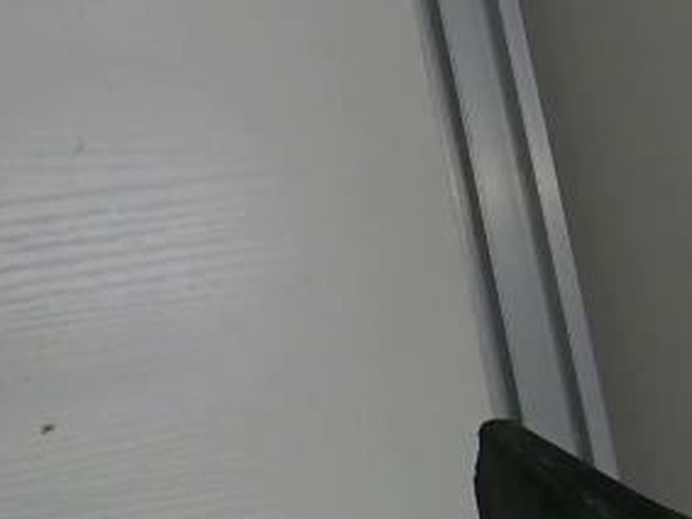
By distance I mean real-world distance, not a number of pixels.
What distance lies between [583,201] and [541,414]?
0.099 m

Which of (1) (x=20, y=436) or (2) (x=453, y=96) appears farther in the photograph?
(2) (x=453, y=96)

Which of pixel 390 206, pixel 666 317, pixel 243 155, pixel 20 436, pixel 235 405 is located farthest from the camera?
pixel 666 317

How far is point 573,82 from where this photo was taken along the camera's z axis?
430 millimetres

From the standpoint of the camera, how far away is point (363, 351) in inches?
13.74

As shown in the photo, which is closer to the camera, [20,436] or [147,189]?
[20,436]

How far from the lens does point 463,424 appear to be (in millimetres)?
361

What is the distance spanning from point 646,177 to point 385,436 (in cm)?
15.2

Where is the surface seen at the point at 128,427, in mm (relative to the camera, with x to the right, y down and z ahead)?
(-70, 54, 305)

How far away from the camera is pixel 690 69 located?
381 millimetres

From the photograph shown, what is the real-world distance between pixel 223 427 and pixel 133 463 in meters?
0.033

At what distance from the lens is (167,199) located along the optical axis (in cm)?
32.8

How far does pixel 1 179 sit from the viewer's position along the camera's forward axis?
0.997 ft

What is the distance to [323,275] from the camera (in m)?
0.348

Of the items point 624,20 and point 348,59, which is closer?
point 348,59

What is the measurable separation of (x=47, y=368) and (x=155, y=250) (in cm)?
5.4

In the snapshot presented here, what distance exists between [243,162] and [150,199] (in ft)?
0.123

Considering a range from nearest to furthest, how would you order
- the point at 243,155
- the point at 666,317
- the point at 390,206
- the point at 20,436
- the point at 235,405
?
the point at 20,436 < the point at 235,405 < the point at 243,155 < the point at 390,206 < the point at 666,317

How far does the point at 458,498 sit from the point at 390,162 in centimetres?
12.6

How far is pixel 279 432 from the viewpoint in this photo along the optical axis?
1.076 ft

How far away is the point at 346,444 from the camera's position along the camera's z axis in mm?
338

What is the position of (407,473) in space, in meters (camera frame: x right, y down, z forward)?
(0.021, 0.077, 0.346)

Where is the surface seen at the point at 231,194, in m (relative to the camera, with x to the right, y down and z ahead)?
(-0.041, -0.022, 0.339)
